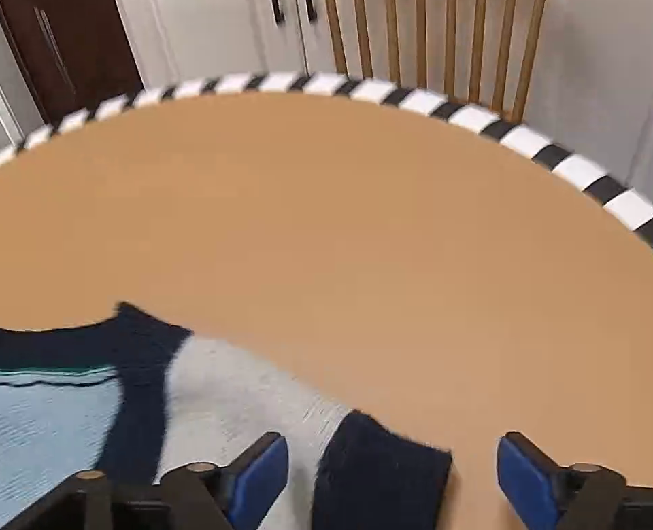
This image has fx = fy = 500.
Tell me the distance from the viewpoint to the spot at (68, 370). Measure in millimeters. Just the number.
251
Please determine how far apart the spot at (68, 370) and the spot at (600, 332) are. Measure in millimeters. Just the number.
279
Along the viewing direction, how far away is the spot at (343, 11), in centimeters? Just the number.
97.1
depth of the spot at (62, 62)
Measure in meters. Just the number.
1.916
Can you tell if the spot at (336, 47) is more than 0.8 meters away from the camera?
Yes
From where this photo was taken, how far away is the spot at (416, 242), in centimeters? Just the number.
28.6
